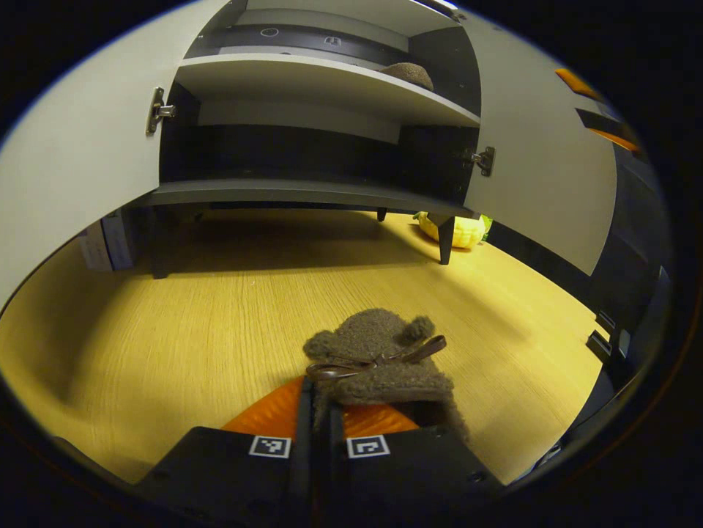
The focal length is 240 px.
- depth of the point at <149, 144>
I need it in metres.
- Approx. 0.137 m.
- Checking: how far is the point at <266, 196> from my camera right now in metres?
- Approx. 0.244 m.
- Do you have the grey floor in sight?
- No.
